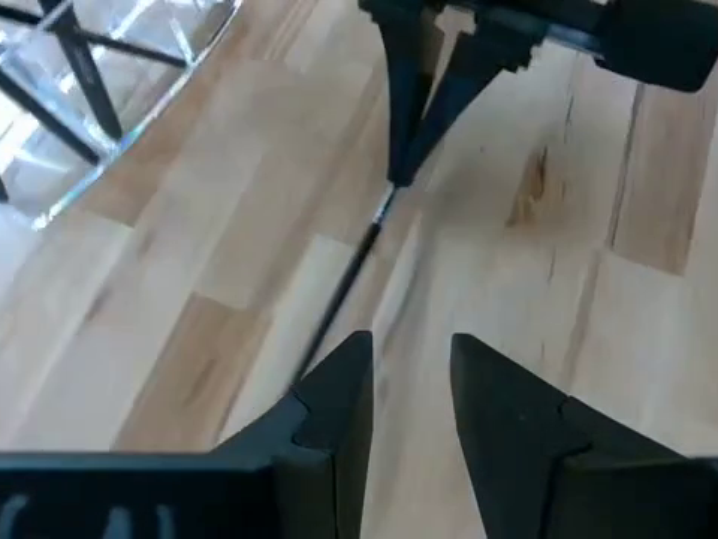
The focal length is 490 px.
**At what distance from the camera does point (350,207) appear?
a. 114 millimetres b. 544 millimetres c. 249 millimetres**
c

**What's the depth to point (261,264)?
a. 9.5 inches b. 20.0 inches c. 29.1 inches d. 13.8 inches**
a

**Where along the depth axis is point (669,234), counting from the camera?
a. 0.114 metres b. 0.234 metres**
b

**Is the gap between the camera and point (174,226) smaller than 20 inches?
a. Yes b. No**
a

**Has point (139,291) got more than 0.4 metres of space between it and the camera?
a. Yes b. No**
b

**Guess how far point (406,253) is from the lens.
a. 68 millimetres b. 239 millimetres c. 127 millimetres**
b

